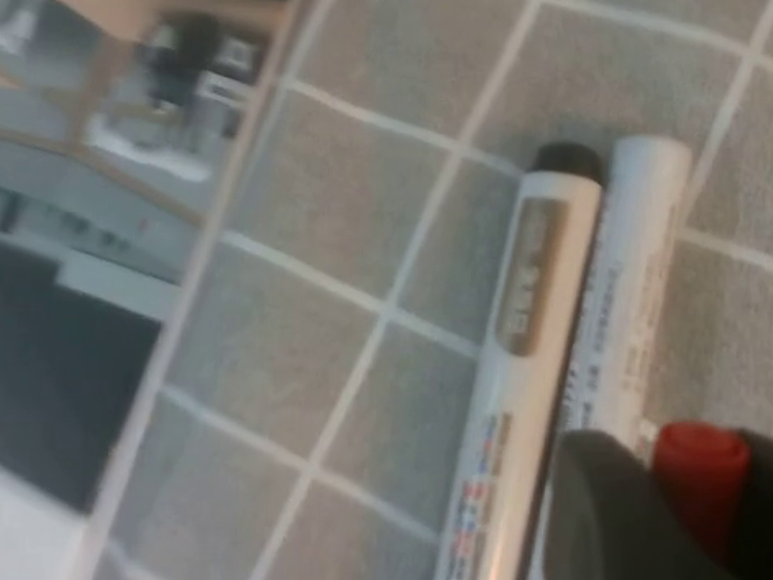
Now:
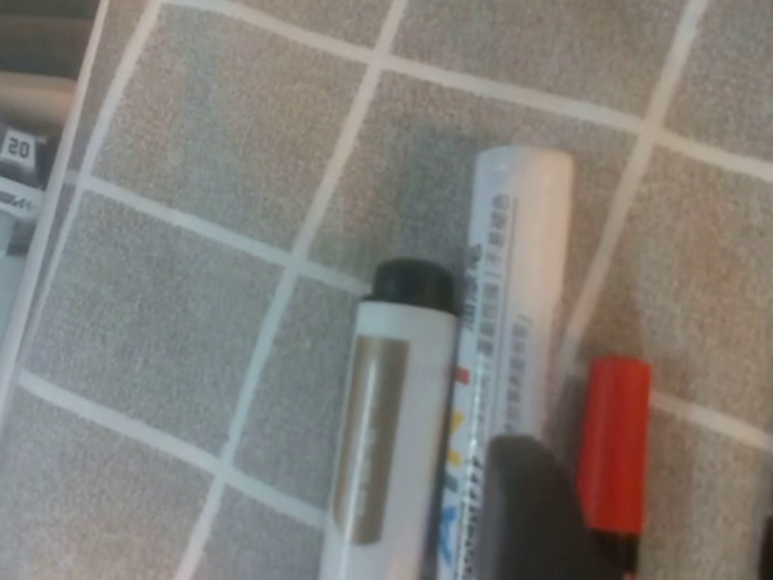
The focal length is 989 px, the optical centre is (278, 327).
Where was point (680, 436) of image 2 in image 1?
[765, 283]
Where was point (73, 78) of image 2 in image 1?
[283, 0]
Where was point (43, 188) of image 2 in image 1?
[254, 86]
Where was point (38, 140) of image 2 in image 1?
[254, 48]
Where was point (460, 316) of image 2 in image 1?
[595, 188]
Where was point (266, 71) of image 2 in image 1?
[445, 1]
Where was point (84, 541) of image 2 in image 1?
[271, 361]
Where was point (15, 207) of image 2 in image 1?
[231, 100]
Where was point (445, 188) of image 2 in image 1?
[587, 93]
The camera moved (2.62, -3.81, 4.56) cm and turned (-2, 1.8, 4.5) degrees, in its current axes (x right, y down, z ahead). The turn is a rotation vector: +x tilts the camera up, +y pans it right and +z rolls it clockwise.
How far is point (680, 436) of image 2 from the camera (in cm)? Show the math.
Match in image 1: (765, 283)
Lens distortion: small
Corrected for the turn = (765, 283) rotated by (2, -1.8, -4.5) degrees = (722, 213)
Disparity in y = 213 − 436 = -223 px
Pixels from centre = 213 − 327 = -114 px
Depth = (focal length × move down − pixels from centre × move ahead) ÷ disparity = (989 × (-3.81) − (-114) × 4.56) ÷ (-223) = (-3768.09 − (-519.84)) ÷ (-223) = -3248.25 ÷ (-223) = 14.6 cm
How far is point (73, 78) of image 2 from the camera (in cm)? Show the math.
Match in image 1: (283, 0)
Lens distortion: small
Corrected for the turn = (283, 0) rotated by (2, -1.8, -4.5) degrees = (224, -37)
Disparity in x = 224 − 73 = 151 px
Pixels from centre = 224 − 278 = -54 px
Depth = (focal length × move right − pixels from centre × move ahead) ÷ disparity = (989 × 2.62 − (-54) × 4.56) ÷ 151 = (2591.18 − (-246.24)) ÷ 151 = 2837.42 ÷ 151 = 18.8 cm
